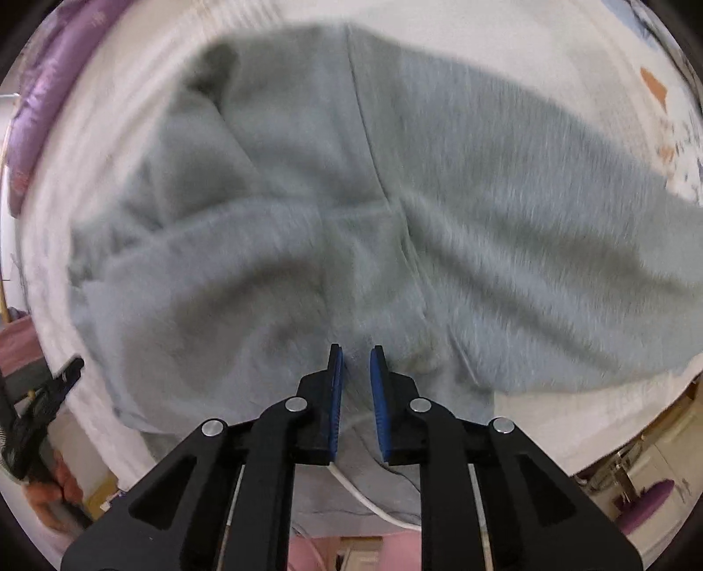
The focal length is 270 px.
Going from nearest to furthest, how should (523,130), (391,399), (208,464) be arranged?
(208,464) < (391,399) < (523,130)

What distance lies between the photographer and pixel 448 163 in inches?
4.75

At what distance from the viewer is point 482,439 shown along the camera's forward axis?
63 millimetres

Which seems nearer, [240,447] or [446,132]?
[240,447]

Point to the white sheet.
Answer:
(439, 26)

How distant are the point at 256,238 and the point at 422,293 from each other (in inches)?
3.33

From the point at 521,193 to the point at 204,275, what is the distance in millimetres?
164

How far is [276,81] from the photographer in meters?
0.124

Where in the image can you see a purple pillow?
[39, 101]

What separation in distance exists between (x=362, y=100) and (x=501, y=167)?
0.081 m

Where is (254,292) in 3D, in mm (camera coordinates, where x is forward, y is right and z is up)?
(127, -47, -2)

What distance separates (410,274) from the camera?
0.131m

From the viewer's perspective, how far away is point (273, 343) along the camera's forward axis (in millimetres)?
127

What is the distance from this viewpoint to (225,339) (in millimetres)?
129

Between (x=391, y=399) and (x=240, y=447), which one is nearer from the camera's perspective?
(x=240, y=447)

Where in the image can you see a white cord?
(365,501)

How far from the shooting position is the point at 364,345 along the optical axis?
4.81 inches

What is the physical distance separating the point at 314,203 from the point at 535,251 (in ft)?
0.385

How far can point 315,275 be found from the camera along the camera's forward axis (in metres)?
0.128

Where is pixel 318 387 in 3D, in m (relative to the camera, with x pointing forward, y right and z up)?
(0.089, -0.011, -0.034)
